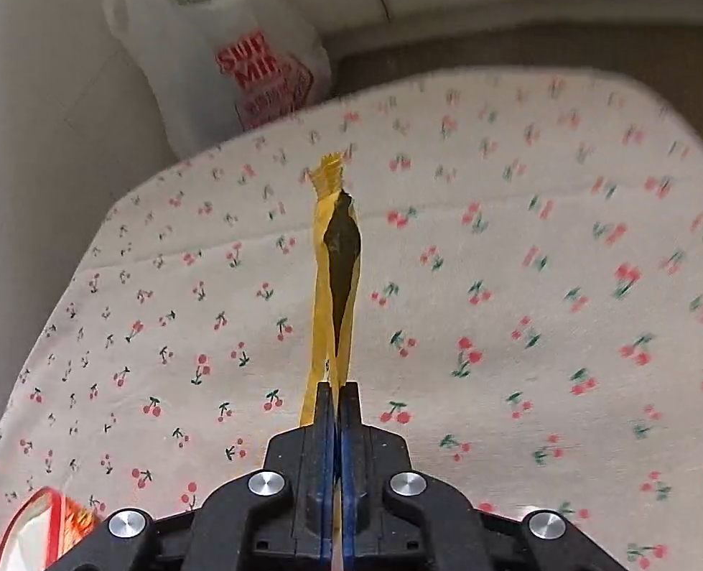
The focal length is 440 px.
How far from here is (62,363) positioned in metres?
0.284

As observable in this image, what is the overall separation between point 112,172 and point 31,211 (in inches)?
6.40

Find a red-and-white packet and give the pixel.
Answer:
(45, 529)

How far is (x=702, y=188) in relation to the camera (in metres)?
0.174

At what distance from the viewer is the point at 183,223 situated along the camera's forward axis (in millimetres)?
305

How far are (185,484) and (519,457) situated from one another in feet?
0.526

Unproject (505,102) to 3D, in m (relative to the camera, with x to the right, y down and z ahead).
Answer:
(0.097, -0.115, 0.250)

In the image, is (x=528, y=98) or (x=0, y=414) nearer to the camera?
(x=528, y=98)

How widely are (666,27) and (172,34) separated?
85.9 centimetres

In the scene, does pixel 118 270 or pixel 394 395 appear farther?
pixel 118 270

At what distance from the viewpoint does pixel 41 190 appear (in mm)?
481

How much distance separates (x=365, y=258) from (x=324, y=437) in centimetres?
14.3

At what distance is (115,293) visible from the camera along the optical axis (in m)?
0.297

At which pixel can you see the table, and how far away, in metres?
(591,285), 0.177 metres

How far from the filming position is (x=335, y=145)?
28.3 cm

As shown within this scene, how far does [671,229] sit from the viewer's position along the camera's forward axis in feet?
0.566

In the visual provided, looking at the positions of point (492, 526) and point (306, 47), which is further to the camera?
point (306, 47)

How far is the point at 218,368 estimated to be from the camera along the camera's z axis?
22.8 cm

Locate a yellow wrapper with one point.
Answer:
[332,265]

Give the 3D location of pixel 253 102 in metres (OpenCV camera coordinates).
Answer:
(-0.152, -0.285, 0.637)
